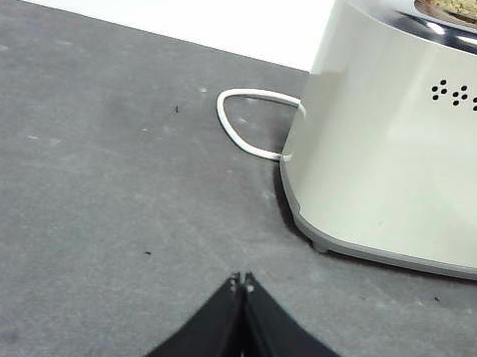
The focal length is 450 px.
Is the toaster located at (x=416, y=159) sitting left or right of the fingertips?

From the hand's current position, the toaster located at (x=416, y=159) is to the right.

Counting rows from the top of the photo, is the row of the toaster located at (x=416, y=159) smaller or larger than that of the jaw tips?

The row number is smaller for the toaster located at (x=416, y=159).

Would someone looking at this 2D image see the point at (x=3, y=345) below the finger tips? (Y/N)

Y.

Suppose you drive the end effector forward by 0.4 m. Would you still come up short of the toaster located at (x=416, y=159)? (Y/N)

N

